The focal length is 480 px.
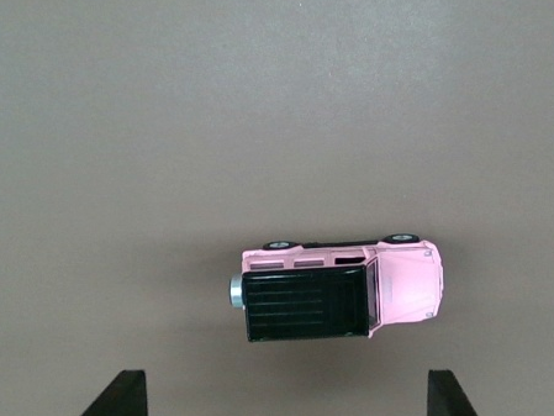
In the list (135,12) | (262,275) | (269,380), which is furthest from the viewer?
(269,380)

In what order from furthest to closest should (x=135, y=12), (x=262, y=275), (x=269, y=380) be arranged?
(x=269, y=380), (x=135, y=12), (x=262, y=275)

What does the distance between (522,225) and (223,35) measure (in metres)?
0.228

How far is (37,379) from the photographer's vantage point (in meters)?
0.351

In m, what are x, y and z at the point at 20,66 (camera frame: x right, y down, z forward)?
(-0.164, -0.091, 0.317)

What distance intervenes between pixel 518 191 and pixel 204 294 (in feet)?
0.718

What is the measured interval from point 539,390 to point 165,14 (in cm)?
35.2

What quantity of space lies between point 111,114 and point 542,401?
0.349 m

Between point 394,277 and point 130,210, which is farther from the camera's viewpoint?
point 130,210

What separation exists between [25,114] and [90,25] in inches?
2.84

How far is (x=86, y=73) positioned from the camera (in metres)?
0.314

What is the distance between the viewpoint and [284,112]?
1.000 ft

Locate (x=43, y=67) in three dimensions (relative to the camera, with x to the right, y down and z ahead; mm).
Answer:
(-148, -90, 316)

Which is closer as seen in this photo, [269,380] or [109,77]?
[109,77]

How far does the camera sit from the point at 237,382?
0.337 metres

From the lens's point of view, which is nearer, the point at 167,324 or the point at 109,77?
the point at 109,77

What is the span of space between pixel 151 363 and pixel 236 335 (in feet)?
0.209

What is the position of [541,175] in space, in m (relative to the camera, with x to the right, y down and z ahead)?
(0.170, -0.021, 0.294)

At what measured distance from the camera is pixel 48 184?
0.328 metres

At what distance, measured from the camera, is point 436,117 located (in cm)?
29.5

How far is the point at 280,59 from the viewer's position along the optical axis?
0.300 metres

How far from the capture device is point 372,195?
0.308m

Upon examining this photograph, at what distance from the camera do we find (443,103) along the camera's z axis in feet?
0.962
